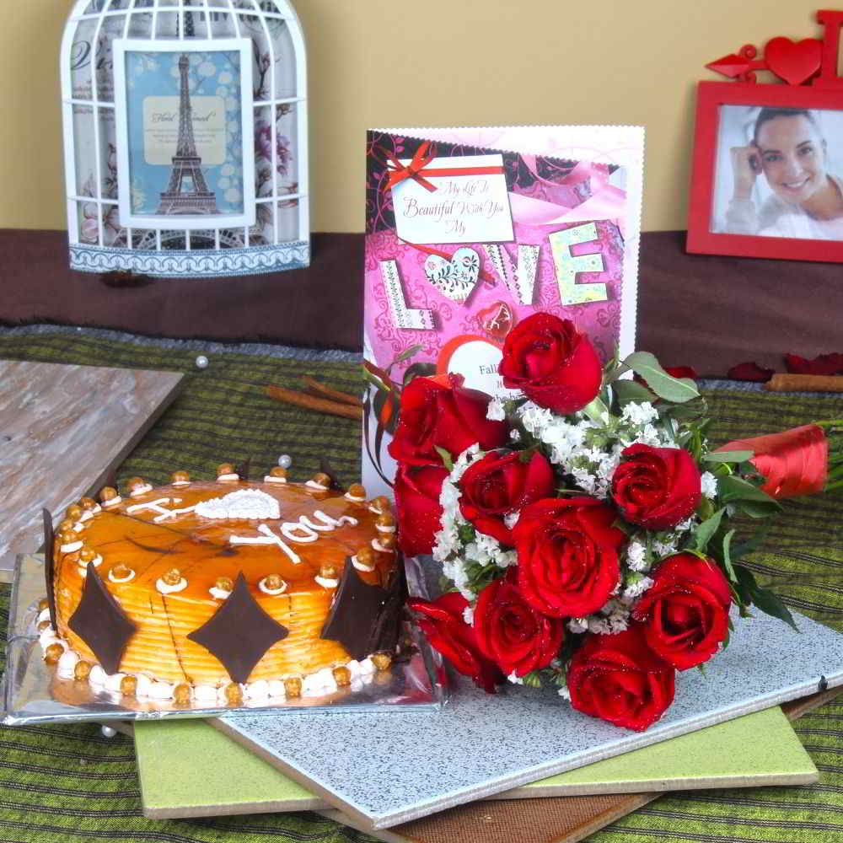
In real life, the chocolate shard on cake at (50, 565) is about 0.060 metres long.
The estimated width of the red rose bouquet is 0.198 metres.
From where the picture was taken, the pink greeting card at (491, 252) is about 1.036 metres away.
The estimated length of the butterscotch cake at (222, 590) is 0.172 metres.
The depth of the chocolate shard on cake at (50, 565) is 0.919 metres.
